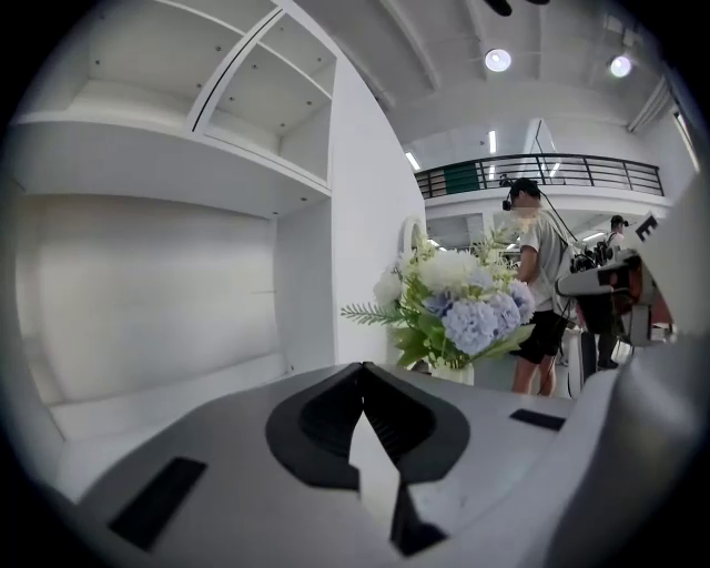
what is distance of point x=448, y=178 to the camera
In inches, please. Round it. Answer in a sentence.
Along the camera's viewing axis, point x=448, y=178 is 143 inches out.
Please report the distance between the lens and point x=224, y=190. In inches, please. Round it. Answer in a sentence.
From the lens, point x=224, y=190 is about 11 inches away.
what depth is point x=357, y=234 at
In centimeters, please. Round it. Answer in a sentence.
From the viewpoint of this photo, point x=357, y=234 is 85 centimeters away.
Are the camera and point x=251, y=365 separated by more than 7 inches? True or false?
True
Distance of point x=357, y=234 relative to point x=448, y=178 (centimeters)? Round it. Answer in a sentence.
The distance of point x=448, y=178 from point x=357, y=234 is about 443 centimeters.
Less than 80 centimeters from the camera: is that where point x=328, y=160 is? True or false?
True
